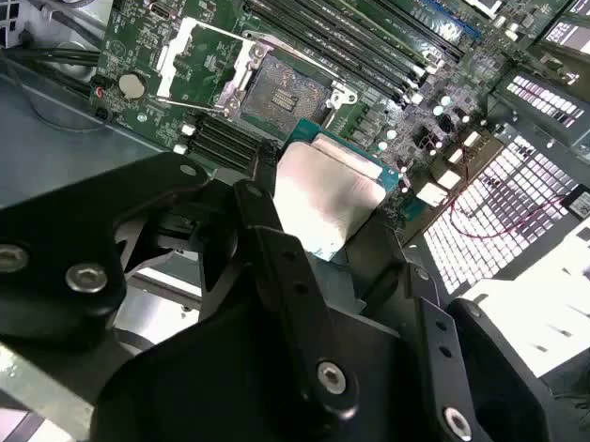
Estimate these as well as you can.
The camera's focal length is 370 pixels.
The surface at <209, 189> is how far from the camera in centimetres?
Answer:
10.7 centimetres
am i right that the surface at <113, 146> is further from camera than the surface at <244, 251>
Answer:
Yes
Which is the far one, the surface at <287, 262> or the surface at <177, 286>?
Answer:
The surface at <177, 286>
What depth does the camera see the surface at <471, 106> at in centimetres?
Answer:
30.7 centimetres
